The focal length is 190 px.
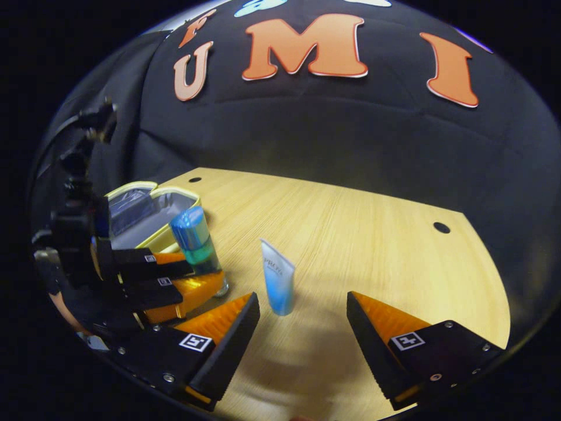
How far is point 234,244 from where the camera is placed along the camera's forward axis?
358mm

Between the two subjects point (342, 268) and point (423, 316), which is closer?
point (423, 316)

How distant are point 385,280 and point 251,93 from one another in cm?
63.0

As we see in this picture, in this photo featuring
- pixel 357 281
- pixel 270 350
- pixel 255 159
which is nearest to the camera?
pixel 270 350

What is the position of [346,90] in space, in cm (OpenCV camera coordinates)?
(15.1, -34.1, 35.4)

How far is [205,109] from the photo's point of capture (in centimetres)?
55.8

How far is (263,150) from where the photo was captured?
0.592m

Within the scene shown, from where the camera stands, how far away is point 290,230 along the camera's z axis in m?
0.392

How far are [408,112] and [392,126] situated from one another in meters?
0.064

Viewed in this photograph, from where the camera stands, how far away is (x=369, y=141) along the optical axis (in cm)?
42.4

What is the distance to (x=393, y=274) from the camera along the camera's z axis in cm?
26.1

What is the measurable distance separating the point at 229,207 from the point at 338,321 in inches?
15.43

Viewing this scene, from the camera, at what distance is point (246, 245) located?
353mm

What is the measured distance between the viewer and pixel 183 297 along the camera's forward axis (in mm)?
135

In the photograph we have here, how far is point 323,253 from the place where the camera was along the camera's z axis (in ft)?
1.069

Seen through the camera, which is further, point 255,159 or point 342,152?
point 255,159

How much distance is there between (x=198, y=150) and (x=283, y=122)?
41.9 centimetres

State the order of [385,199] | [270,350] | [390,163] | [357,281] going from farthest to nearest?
[385,199]
[390,163]
[357,281]
[270,350]

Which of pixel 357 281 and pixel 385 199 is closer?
pixel 357 281

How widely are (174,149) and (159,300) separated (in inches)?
34.64

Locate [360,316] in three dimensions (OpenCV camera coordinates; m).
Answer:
(0.053, 0.083, 0.102)

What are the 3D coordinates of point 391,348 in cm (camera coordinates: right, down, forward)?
(5.2, 7.7, 5.5)

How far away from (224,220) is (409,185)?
51.1 cm
